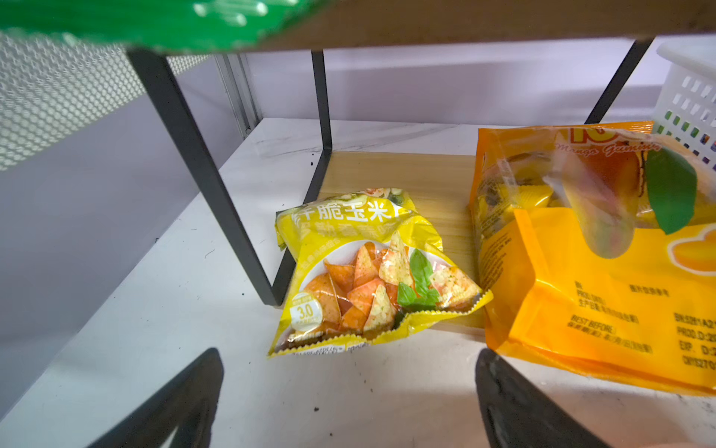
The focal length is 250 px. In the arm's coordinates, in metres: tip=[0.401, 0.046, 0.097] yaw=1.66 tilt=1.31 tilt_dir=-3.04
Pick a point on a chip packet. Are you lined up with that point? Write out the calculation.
Chip packet: at (593, 202)
Spot straight below the gripper: (358, 422)
Gap right in the image ≈ 0.141 m
Gap up in the image ≈ 0.077 m
Image right, in the arm's axes = (cos(yaw), sin(yaw)) = (cos(1.66), sin(1.66)) = (-0.089, 0.996)
Image up, in the arm's axes = (-sin(yaw), cos(yaw)) = (-0.996, -0.089)
Move = gap right × image right + gap up × image up = 0.141 × (-0.089, 0.996) + 0.077 × (-0.996, -0.089) = (-0.089, 0.134) m
New position = tip + move = (0.401, 0.046) + (-0.089, 0.134) = (0.312, 0.180) m
Length of the move = √((-0.089)² + 0.134²) = 0.161 m
Lined up (within 0.02 m)? 0.161 ≥ 0.02, so no
